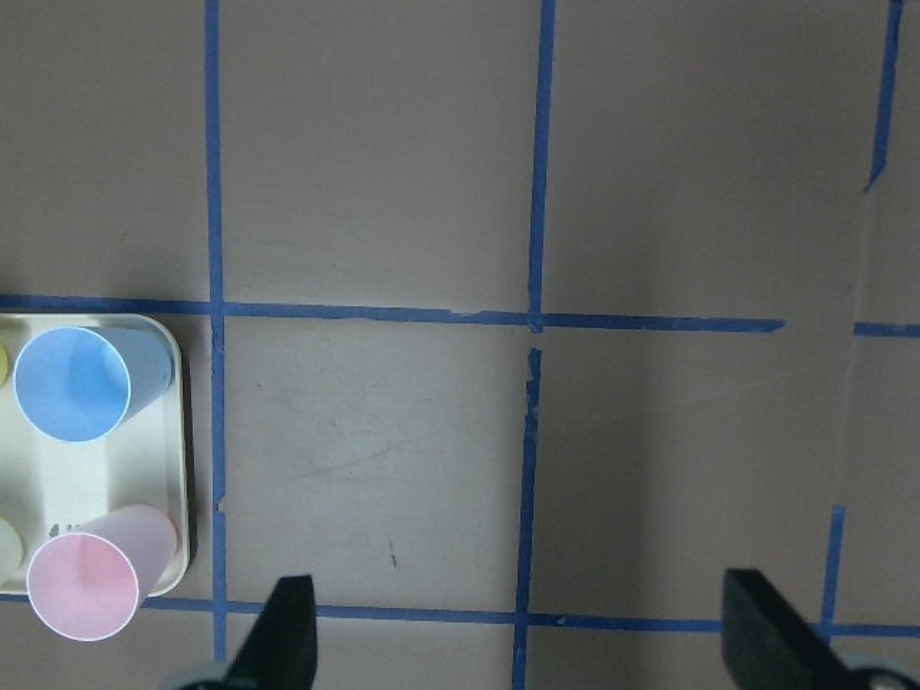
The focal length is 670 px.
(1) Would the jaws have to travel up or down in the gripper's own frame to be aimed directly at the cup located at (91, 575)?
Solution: It's down.
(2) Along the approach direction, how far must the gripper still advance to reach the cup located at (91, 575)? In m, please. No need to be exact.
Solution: Still 0.30 m.
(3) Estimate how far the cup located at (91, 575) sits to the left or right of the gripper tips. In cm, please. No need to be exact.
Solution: Maybe 28 cm to the left.
